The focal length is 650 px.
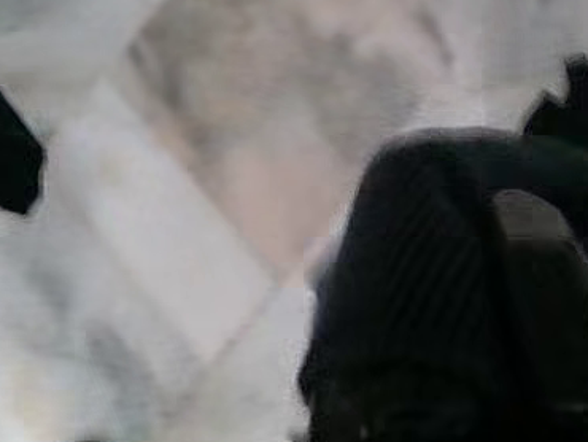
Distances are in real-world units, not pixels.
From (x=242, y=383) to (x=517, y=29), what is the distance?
1.519 feet

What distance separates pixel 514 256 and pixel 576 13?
2.146 feet

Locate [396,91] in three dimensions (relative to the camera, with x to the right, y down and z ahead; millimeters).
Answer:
(108, -136, 663)

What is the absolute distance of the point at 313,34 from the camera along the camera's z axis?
693 millimetres

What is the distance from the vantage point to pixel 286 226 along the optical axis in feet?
2.221

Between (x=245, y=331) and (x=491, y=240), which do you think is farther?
(x=245, y=331)

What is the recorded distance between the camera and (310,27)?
694 millimetres

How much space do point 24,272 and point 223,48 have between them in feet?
1.065

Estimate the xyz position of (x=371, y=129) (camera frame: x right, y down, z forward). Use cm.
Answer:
(8.1, -9.6, 66.6)

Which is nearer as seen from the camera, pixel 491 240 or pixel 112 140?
pixel 491 240

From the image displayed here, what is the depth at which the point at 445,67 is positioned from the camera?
653 mm

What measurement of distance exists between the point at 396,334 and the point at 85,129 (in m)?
0.734

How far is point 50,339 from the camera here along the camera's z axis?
28.48 inches

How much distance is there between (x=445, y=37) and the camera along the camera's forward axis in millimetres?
656

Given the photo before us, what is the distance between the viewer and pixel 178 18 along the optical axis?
737 millimetres

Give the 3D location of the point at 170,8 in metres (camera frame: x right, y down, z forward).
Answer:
(-0.137, -0.240, 0.741)

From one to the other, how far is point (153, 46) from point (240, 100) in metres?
0.124

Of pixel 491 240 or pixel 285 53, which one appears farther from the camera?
pixel 285 53

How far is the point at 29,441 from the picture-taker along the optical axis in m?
0.717

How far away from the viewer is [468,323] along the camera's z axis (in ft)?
0.200

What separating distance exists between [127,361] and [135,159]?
0.215 m
